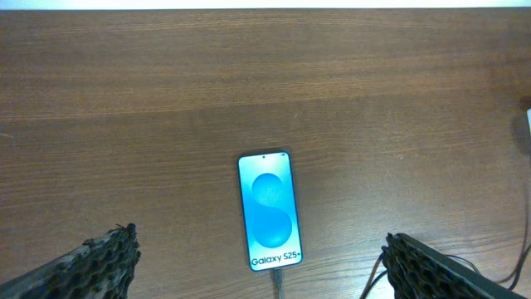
distance camera to the phone at pixel column 264, row 169 ... 37.8 centimetres.
